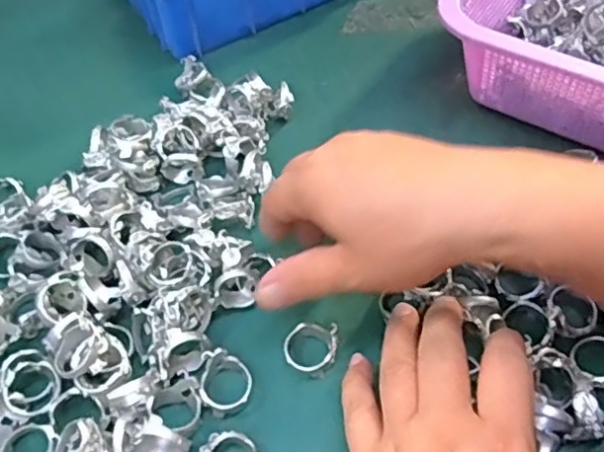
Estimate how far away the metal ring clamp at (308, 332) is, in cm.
29.4
